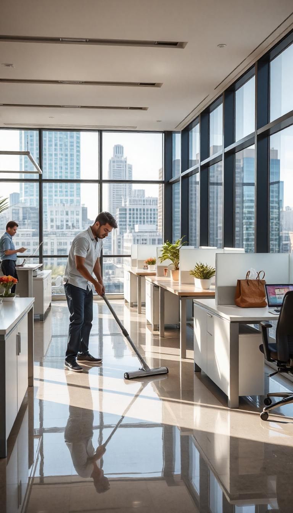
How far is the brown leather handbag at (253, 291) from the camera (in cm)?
421.5
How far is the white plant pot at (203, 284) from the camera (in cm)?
552.7
